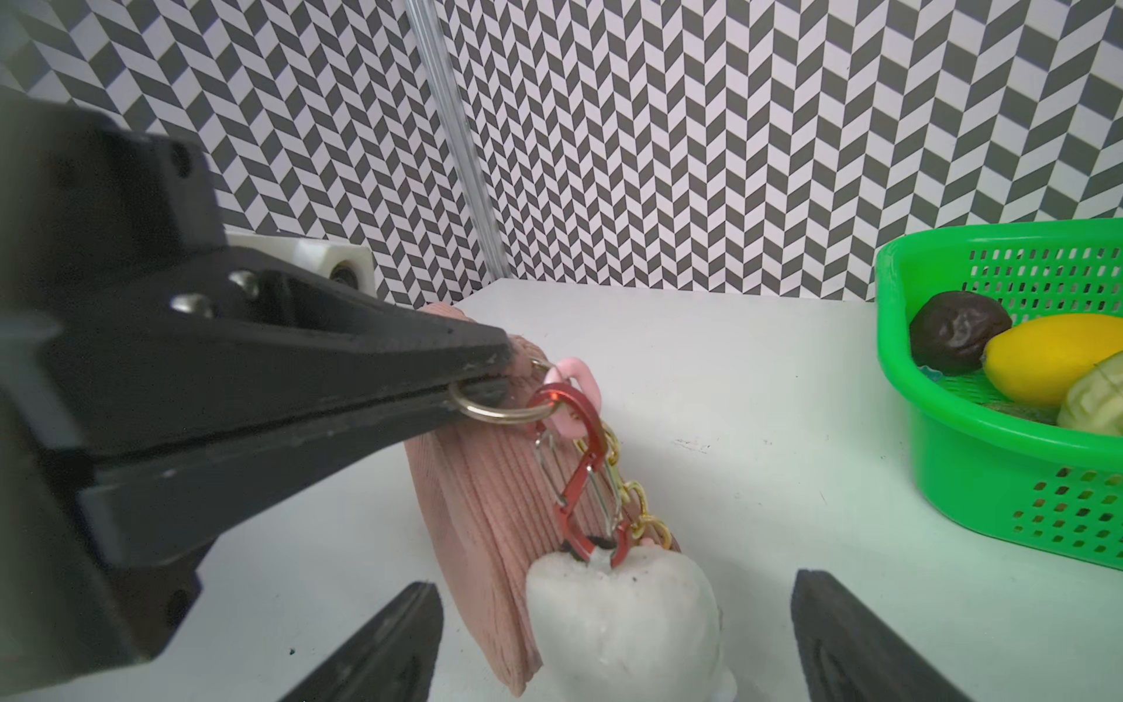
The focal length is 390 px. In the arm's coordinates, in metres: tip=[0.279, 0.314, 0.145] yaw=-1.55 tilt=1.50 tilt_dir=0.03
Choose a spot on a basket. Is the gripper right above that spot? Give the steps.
Basket: at (1027, 481)
Spot straight below the gripper: (597, 620)
Error right in the image ~ 0.192 m
Error up in the image ~ 0.074 m
Image right, in the arm's axes = (cos(yaw), sin(yaw)) = (cos(-1.55), sin(-1.55)) = (0.021, -1.000)
Image up, in the arm's axes = (-sin(yaw), cos(yaw)) = (1.000, 0.021)
Move = error right * image right + error up * image up = 0.192 * (0.021, -1.000) + 0.074 * (1.000, 0.021) = (0.078, -0.190) m
Goal = tip + move = (0.279, 0.314) + (0.078, -0.190) = (0.357, 0.124) m
Distance to move = sqrt(0.078**2 + (-0.190)**2) = 0.205 m
Lined up (within 0.02 m)? 0.205 >= 0.02, so no
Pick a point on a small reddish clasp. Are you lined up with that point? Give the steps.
Small reddish clasp: at (555, 393)
Spot straight below the gripper: (597, 620)
Error right in the image ~ -0.002 m
Error up in the image ~ 0.027 m
Image right, in the arm's axes = (cos(yaw), sin(yaw)) = (cos(-1.55), sin(-1.55)) = (0.021, -1.000)
Image up, in the arm's axes = (-sin(yaw), cos(yaw)) = (1.000, 0.021)
Move = error right * image right + error up * image up = -0.002 * (0.021, -1.000) + 0.027 * (1.000, 0.021) = (0.027, 0.003) m
Goal = tip + move = (0.279, 0.314) + (0.027, 0.003) = (0.306, 0.317) m
Distance to move = sqrt(0.027**2 + 0.003**2) = 0.027 m
Lined up (within 0.02 m)? 0.027 >= 0.02, so no
